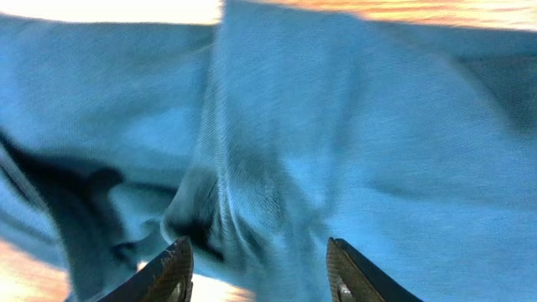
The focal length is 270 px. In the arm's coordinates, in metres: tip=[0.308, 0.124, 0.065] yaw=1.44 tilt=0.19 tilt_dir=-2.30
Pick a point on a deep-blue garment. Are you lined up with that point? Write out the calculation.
Deep-blue garment: at (280, 129)
Spot straight below the gripper: (285, 169)
Offset right in the image ≈ -0.003 m
Offset up in the image ≈ 0.025 m
Image right, in the arm's axes = (cos(yaw), sin(yaw)) = (cos(1.44), sin(1.44)) = (0.130, 0.991)
Image up, in the arm's axes = (-sin(yaw), cos(yaw)) = (-0.991, 0.130)
Move = offset right * image right + offset up * image up = -0.003 * (0.130, 0.991) + 0.025 * (-0.991, 0.130) = (-0.025, 0.000) m
New position = tip + move = (0.308, 0.124) + (-0.025, 0.000) = (0.283, 0.124) m
Distance to move = sqrt((-0.025)^2 + 0.000^2) = 0.025 m
Lined up (within 0.02 m)? 0.025 >= 0.02, so no
